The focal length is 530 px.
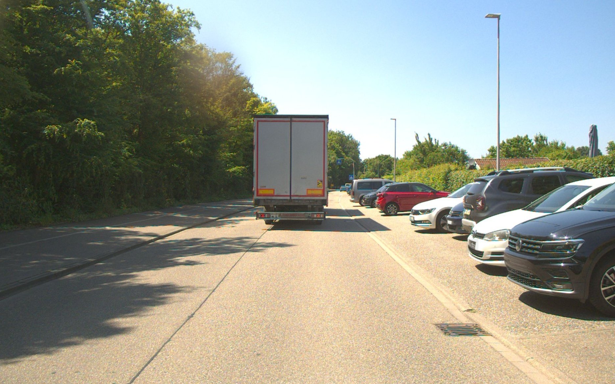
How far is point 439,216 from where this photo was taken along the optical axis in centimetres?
1578

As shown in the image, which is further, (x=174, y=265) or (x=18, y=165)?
(x=18, y=165)

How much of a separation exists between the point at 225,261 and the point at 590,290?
6596 millimetres

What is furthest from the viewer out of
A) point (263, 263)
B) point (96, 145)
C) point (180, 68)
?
point (180, 68)

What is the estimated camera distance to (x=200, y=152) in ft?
143

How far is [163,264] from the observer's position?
10.5 metres

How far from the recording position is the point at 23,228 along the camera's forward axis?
15.9 meters

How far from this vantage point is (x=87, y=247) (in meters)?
12.8

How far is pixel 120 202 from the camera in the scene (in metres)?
28.5

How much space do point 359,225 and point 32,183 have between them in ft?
39.7

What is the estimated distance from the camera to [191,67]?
102ft

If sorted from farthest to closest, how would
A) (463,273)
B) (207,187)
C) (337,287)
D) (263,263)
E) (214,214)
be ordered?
1. (207,187)
2. (214,214)
3. (263,263)
4. (463,273)
5. (337,287)

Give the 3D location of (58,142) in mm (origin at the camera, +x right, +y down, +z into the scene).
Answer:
(-9326, -1773, 20120)

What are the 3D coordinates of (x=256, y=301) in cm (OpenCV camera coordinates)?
(-66, 137, 700)

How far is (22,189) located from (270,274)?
14234mm

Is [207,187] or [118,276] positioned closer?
[118,276]

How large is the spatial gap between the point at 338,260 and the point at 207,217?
15.0 meters

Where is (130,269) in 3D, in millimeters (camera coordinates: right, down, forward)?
(-3300, 1381, 10023)

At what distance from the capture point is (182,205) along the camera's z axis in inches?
1328

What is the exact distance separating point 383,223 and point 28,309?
556 inches

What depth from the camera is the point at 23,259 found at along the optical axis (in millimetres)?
10680

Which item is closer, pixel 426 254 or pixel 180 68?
pixel 426 254

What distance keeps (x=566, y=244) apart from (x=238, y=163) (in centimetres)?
5836
